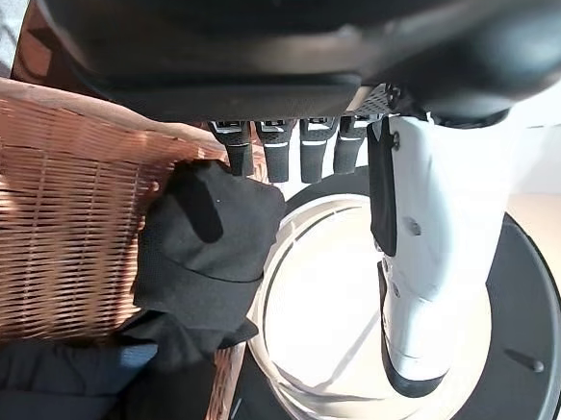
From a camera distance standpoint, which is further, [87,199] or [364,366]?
[364,366]

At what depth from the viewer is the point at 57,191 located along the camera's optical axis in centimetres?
23.4

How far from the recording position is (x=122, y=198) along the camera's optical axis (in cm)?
26.4

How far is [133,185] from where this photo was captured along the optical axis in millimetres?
266

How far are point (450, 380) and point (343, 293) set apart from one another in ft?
0.575

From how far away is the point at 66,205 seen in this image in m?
0.240

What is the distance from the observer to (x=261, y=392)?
329 millimetres

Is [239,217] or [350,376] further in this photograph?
[350,376]

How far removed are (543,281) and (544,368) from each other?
0.065m

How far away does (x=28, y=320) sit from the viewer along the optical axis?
0.245 meters

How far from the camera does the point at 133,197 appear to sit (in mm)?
268

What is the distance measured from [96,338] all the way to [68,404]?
61mm

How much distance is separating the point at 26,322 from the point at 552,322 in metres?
0.400

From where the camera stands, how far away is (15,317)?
24.0 cm

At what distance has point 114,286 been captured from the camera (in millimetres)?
278

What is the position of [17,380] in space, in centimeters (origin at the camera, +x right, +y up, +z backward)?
(-17.6, -11.4, -21.7)

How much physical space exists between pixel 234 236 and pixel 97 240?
0.370 ft

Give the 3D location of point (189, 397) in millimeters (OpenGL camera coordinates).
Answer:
(-77, -159, -272)

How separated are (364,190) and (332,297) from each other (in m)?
0.146

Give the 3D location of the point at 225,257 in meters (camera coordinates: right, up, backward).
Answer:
(-0.044, -0.037, -0.250)

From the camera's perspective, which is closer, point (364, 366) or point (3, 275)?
point (3, 275)
